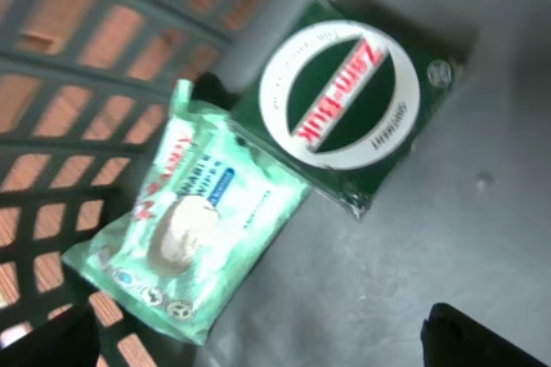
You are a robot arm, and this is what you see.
Is the teal pouch at [169, 258] beyond where the jaws end up after a 3.7 centimetres advance along their pointing direction? -> yes
Is the round label at [340, 83] beyond where the jaws end up after a 3 centimetres advance along their pointing direction? -> yes
Is the dark green Zam-Buk box at [335, 112] beyond where the jaws end up after a 10 centimetres advance along their pointing direction? -> no
